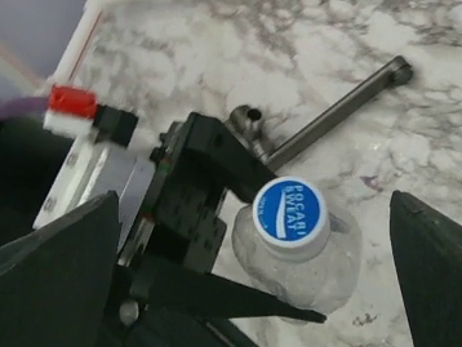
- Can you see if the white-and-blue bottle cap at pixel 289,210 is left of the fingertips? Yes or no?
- no
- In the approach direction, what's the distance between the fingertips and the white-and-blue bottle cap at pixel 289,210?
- Projected onto the approach axis, the distance from the fingertips to the white-and-blue bottle cap at pixel 289,210 comes to 2.4 cm.
